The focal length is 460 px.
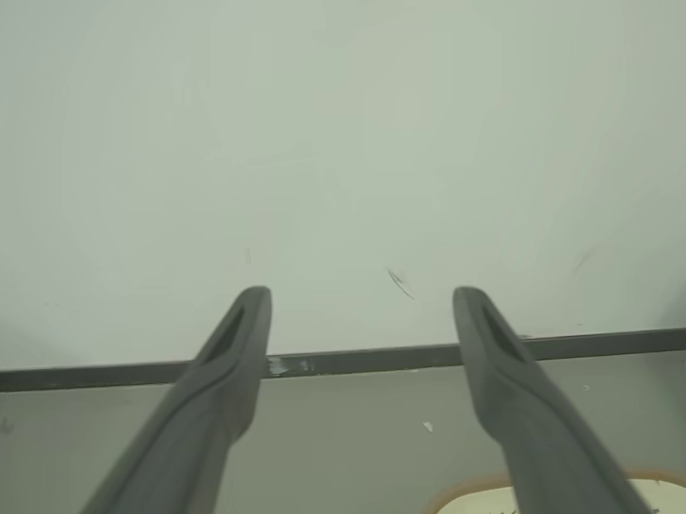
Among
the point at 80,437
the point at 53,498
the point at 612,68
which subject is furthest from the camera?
the point at 80,437

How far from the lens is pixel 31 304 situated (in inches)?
27.82

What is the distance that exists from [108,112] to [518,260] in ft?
1.781

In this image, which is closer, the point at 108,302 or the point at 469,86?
the point at 469,86

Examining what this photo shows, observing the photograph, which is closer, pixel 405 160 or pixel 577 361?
pixel 405 160

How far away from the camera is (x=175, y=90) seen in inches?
20.10

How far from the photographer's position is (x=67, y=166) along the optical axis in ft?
1.879

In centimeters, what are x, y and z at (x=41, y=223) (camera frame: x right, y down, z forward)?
(-40.1, -4.5, 62.3)

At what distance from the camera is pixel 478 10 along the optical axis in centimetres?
44.2

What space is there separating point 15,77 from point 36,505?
534mm

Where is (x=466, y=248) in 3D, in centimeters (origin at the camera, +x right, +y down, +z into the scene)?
(16.6, -1.0, 60.9)

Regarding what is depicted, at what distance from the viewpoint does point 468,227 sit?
0.589m

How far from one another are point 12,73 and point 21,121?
0.186 feet

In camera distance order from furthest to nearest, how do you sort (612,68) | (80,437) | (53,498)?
(80,437) > (53,498) > (612,68)

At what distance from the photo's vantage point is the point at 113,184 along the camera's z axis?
58.4cm

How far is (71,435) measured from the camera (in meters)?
0.696

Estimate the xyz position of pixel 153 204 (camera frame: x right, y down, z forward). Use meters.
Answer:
(-0.242, -0.067, 0.597)

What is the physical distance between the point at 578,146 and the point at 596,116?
0.127 feet

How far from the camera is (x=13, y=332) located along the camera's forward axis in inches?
29.23

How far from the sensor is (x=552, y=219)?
0.575 m

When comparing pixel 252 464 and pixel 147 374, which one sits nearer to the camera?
pixel 252 464

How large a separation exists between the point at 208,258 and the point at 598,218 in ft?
1.706

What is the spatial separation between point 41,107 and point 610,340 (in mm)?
835
